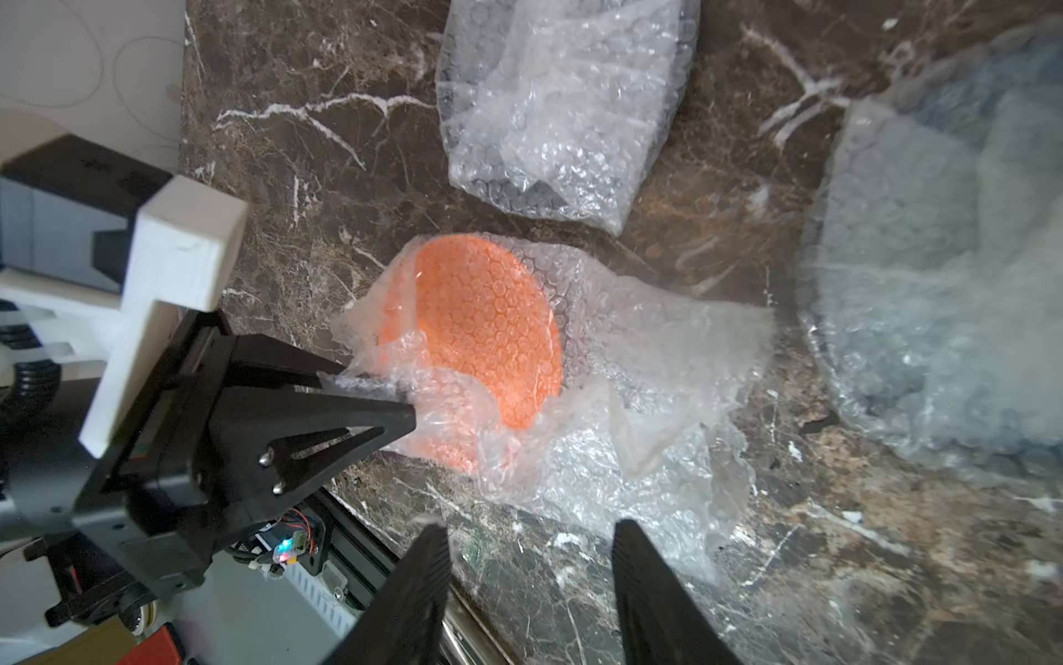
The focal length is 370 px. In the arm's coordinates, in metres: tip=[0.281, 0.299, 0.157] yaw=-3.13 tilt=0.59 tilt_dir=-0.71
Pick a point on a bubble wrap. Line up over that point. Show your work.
Bubble wrap: pixel (558, 77)
Going straight down, the gripper lands at: (639, 402)
Offset right in the picture ≈ -0.038 m
Offset up in the picture ≈ 0.162 m
Picture right, in the arm's axes = (cos(yaw), sin(yaw)) = (cos(-3.13), sin(-3.13)) = (-1.000, -0.012)
Picture up, in the arm's axes = (-sin(yaw), cos(yaw)) = (0.012, -1.000)
Move = offset right × picture right + offset up × picture up = -0.038 × (-1.000, -0.012) + 0.162 × (0.012, -1.000) = (0.040, -0.162) m
Target = tip + move = (0.281, 0.299) + (0.040, -0.162) = (0.321, 0.137) m
Length of the move = √(0.040² + (-0.162)²) = 0.167 m
Lined up before moving (within 0.02 m)? 0.167 ≥ 0.02, so no
